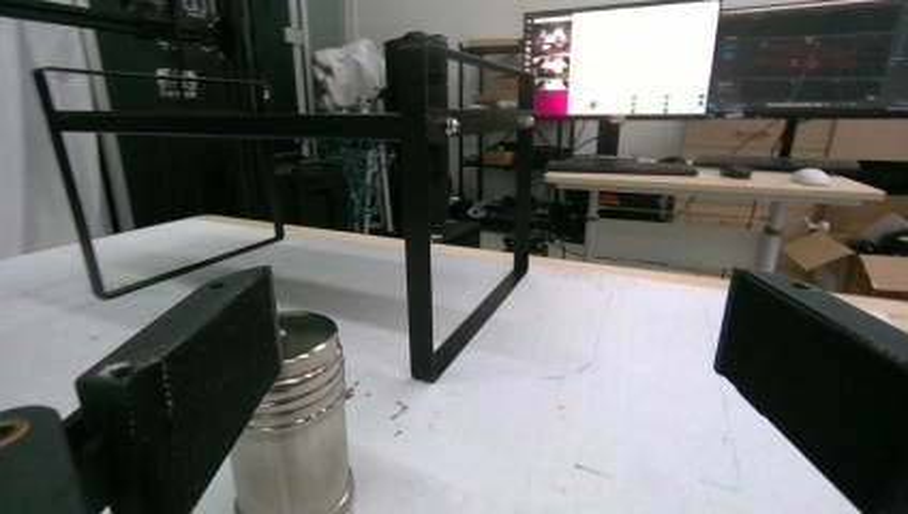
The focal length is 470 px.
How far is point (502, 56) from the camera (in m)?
3.139
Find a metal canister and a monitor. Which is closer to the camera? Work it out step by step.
Metal canister: pixel (288, 457), depth ≈ 14.6 cm
Monitor: pixel (615, 58), depth ≈ 151.7 cm
Depths: 14.6 < 151.7
Closer to the camera: metal canister
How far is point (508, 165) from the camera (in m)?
3.117
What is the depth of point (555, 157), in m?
2.919
